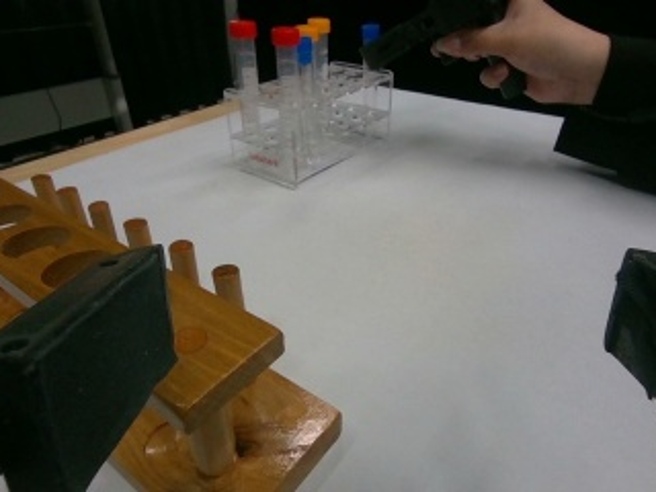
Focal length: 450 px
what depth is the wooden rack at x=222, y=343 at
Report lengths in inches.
It's 4.8 in away.

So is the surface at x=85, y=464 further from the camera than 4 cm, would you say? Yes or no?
Yes.

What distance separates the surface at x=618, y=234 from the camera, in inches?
That's 12.7 in.

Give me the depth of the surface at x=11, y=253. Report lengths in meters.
That's 0.166 m.

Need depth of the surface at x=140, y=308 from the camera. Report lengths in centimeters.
The camera is 7.9 cm from the surface at x=140, y=308.

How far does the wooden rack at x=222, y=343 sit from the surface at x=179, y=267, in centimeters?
Somewhere around 7.3 cm.

